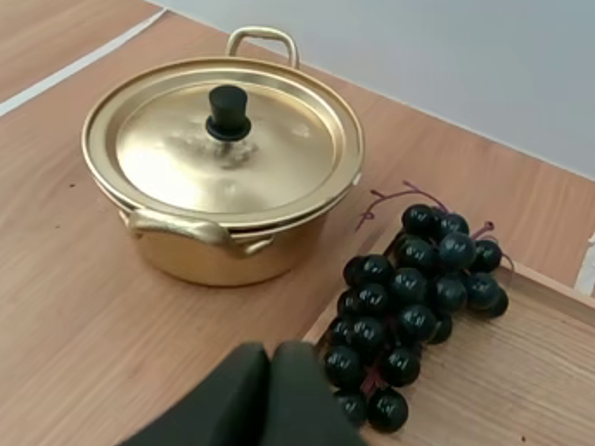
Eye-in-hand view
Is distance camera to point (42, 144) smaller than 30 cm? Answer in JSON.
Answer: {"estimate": false}
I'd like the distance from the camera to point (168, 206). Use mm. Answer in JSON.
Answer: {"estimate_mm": 361}
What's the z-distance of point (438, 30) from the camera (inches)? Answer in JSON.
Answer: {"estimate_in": 20.4}
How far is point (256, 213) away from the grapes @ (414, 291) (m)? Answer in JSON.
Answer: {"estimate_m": 0.094}
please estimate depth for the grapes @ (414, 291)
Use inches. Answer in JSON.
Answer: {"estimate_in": 13.9}
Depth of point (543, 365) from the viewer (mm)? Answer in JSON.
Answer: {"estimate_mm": 386}
